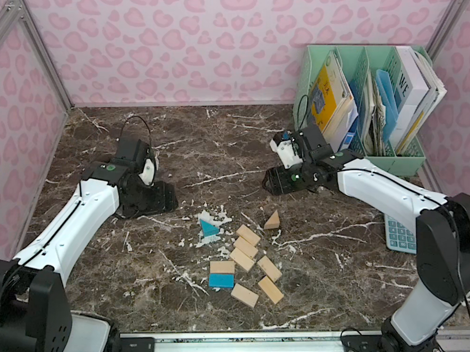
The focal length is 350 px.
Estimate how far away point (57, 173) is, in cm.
106.1
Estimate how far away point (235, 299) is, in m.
0.826
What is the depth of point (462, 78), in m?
0.994
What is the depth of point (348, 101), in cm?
89.2
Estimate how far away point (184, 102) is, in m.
1.264
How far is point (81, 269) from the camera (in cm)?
87.8
